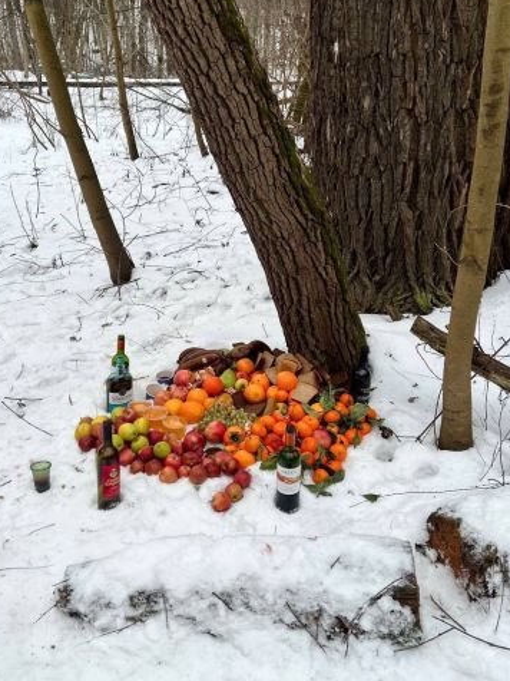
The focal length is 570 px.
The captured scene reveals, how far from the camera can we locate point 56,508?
275 centimetres

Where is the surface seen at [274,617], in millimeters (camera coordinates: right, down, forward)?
(72, 1048, 2247)

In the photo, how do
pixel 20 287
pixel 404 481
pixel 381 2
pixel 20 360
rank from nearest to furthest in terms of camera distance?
pixel 404 481, pixel 381 2, pixel 20 360, pixel 20 287

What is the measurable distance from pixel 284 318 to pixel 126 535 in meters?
1.49

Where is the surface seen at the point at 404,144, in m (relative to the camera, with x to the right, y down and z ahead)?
(0.97, -1.28, 3.71)

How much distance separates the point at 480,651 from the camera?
82.9 inches

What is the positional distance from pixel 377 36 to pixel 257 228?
1.58m

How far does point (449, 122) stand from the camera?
3655mm

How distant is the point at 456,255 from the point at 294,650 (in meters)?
2.81

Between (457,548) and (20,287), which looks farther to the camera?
(20,287)

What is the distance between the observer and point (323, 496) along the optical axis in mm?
2765

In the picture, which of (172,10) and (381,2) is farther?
(381,2)

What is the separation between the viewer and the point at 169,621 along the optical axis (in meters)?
2.26

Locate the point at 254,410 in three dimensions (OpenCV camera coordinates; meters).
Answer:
(-0.01, 0.37, 3.12)

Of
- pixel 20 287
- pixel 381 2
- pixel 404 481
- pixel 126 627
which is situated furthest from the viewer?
pixel 20 287

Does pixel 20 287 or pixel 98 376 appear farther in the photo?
pixel 20 287

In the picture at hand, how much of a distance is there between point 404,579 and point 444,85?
2.91 metres

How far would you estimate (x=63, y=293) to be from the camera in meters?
5.11

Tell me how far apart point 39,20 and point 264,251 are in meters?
2.72

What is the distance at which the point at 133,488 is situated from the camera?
2.81 metres

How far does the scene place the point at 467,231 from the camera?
229cm

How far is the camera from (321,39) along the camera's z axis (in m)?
3.71

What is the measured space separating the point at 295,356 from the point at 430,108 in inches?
71.5
